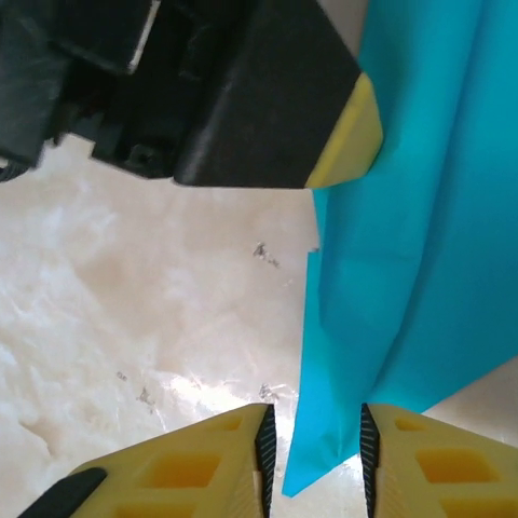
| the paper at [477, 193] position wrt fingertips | Right 0.055 m / up 0.031 m / forward 0.072 m |
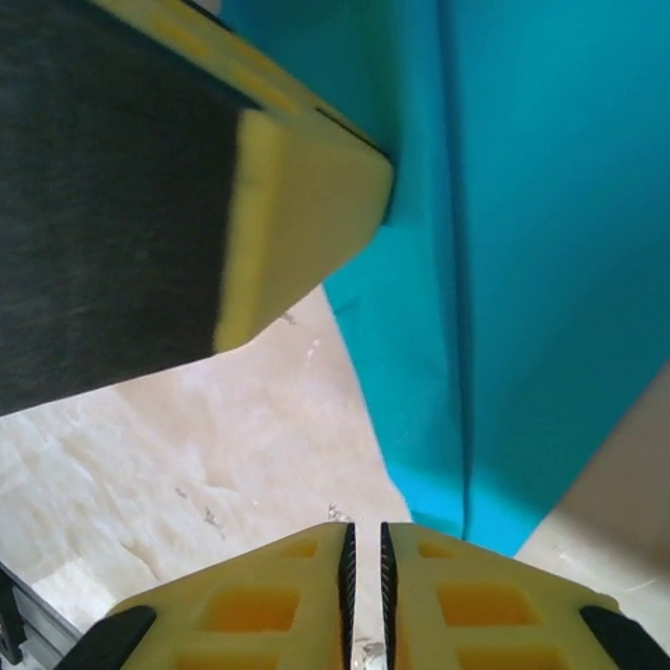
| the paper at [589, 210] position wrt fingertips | Right 0.032 m / up 0.055 m / forward 0.012 m |
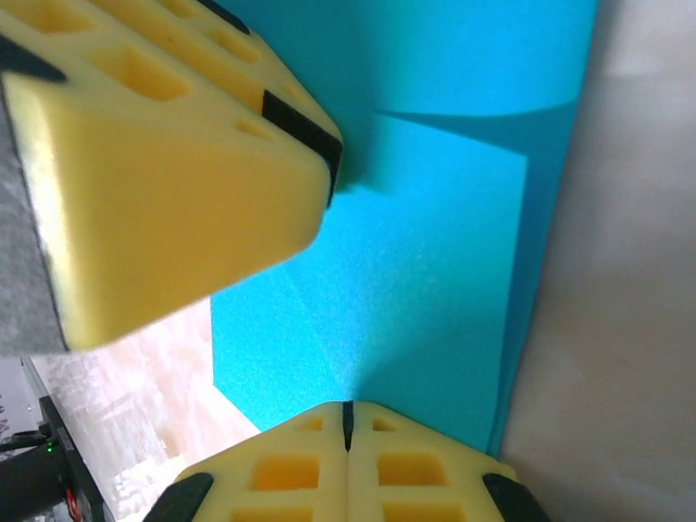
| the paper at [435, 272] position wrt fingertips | Right 0.013 m / up 0.041 m / back 0.007 m |
